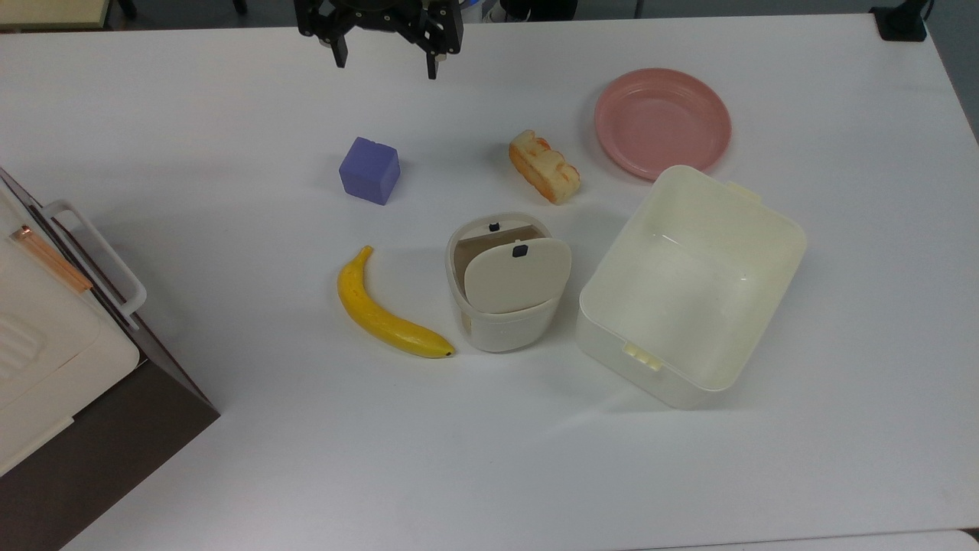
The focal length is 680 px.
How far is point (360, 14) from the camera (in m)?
0.600
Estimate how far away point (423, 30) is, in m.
0.629
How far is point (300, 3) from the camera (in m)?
0.608
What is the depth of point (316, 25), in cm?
64.1
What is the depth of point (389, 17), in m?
0.597
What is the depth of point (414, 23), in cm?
63.5
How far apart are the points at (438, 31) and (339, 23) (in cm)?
9.2
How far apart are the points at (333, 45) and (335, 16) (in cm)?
3.1
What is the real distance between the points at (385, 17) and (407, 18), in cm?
2.1
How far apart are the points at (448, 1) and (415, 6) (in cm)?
2.9
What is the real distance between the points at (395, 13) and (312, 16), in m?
0.081
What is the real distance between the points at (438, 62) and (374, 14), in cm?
8.2
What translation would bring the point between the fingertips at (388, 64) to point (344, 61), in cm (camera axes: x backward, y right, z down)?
0.3, -4.3, -0.2
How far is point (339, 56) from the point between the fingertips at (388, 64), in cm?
4.8
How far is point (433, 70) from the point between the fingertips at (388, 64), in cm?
5.1
